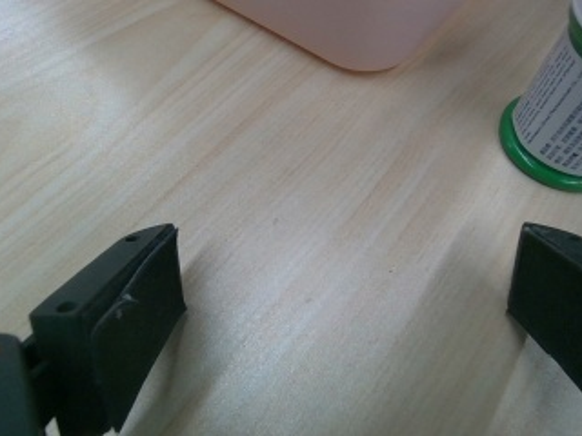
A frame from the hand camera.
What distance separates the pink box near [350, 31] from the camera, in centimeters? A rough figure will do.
About 13 cm

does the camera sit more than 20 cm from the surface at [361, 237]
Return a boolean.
False

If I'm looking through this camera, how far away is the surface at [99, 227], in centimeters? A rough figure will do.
About 11 cm

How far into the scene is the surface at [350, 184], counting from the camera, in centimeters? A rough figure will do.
About 12 cm

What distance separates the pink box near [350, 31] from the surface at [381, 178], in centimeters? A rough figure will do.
About 5 cm

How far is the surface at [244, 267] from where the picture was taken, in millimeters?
About 108 mm

